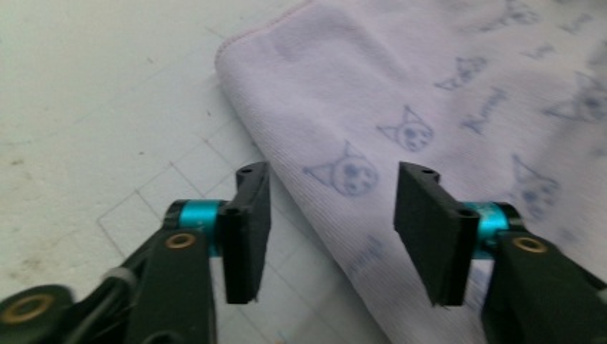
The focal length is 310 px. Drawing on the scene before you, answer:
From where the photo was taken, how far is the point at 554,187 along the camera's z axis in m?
0.130

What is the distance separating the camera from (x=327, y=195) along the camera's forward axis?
122 mm

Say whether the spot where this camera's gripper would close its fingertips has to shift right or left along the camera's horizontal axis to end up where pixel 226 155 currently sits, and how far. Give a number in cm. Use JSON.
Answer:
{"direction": "left", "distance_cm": 4.7}

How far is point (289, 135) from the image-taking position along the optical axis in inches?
5.47

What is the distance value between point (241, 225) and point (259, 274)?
1.9cm

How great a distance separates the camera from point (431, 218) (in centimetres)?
8.1

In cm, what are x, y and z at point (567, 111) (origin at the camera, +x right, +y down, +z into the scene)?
(14.1, -3.3, 16.4)

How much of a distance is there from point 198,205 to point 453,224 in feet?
0.211

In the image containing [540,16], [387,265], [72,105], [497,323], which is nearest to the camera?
[497,323]

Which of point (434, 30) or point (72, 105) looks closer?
point (72, 105)

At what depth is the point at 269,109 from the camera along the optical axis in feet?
0.483

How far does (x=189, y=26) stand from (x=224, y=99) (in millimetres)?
69

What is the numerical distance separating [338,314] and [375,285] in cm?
2.8

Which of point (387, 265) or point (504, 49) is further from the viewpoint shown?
point (504, 49)

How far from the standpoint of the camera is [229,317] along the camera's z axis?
0.389 ft

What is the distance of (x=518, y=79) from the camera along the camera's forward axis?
0.593 feet

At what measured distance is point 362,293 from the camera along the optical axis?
0.347 ft

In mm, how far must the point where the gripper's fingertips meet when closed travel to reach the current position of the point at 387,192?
31

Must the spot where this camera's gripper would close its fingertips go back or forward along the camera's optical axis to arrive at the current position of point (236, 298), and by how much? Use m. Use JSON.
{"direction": "back", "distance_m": 0.037}

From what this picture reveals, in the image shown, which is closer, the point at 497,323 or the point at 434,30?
the point at 497,323

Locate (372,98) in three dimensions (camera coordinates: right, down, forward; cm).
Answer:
(3.8, -4.0, 16.9)

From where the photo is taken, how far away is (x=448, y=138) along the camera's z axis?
6.34 inches

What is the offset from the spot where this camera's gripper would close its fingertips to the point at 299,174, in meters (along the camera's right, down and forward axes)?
(-0.011, -0.007, 0.014)

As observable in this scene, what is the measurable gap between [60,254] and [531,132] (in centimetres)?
22.8

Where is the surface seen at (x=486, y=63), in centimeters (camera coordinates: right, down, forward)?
(11.2, -6.6, 18.9)

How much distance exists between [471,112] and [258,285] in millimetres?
148

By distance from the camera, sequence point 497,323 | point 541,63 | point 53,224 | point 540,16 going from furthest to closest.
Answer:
1. point 540,16
2. point 541,63
3. point 53,224
4. point 497,323
